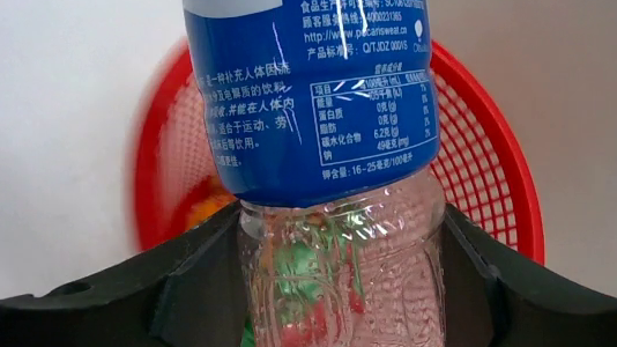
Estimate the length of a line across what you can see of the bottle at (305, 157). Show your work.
Real span: about 7.0 cm
Edge pixels: (217, 169), (438, 140)
Span in pixels = sqrt((438 - 217)^2 + (169 - 140)^2) = 223 px
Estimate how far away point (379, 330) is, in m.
0.134
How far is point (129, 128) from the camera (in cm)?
41.5
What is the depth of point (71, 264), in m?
0.355
